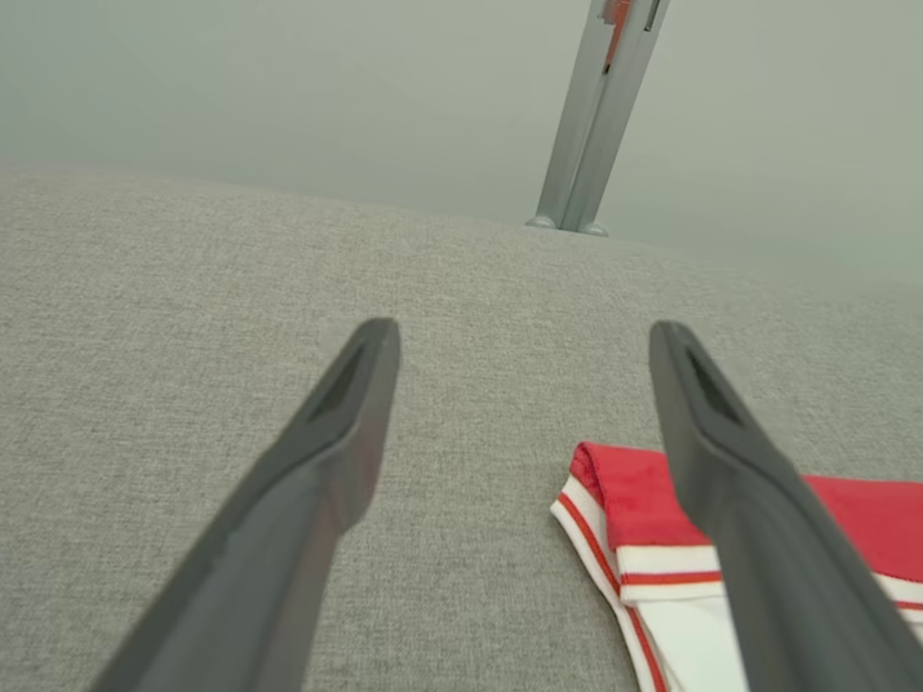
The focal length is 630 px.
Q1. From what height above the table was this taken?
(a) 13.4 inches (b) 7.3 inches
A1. (b) 7.3 inches

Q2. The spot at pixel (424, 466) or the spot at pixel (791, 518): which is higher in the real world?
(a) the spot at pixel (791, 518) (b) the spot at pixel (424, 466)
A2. (a) the spot at pixel (791, 518)

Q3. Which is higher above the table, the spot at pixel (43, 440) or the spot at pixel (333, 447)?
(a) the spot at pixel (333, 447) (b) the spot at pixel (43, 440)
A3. (a) the spot at pixel (333, 447)

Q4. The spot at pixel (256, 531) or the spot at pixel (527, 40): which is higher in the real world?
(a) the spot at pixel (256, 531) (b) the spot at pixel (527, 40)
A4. (a) the spot at pixel (256, 531)

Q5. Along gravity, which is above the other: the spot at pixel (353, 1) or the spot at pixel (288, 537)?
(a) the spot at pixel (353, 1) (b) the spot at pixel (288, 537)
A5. (b) the spot at pixel (288, 537)

